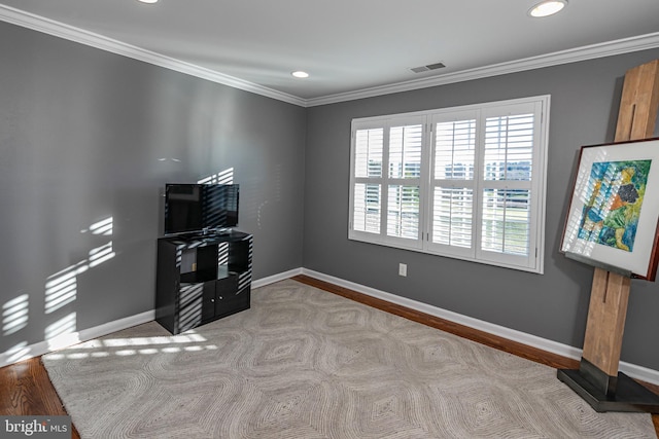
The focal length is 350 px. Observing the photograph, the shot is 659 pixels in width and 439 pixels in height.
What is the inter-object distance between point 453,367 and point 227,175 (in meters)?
2.91

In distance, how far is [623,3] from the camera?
205 centimetres

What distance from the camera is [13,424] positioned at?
1918 mm

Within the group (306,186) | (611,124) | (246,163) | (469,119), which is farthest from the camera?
(306,186)

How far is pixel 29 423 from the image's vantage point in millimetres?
1934

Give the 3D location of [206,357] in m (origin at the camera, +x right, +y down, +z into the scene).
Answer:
(-0.95, 1.07, 2.71)

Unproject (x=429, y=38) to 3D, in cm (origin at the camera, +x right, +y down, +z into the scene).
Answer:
(76, -137, 264)

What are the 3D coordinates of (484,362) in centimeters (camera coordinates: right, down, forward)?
(122, 112, 275)

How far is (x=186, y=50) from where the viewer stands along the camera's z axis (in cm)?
303

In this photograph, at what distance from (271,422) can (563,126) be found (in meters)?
3.07

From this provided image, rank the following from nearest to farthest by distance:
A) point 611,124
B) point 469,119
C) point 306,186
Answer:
point 611,124, point 469,119, point 306,186

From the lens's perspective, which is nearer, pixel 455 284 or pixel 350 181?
pixel 455 284

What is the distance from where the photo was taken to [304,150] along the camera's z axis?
4.88m

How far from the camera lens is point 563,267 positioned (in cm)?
288

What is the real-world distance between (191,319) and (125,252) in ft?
2.73

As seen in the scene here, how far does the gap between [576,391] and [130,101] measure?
13.5 ft

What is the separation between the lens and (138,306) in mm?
3252

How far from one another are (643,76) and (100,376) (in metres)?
4.16

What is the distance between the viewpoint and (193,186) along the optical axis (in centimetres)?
332

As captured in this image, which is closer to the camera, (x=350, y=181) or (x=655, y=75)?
(x=655, y=75)

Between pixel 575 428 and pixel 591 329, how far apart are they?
0.75 metres

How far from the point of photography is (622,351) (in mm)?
2670

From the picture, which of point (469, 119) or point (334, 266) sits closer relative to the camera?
point (469, 119)
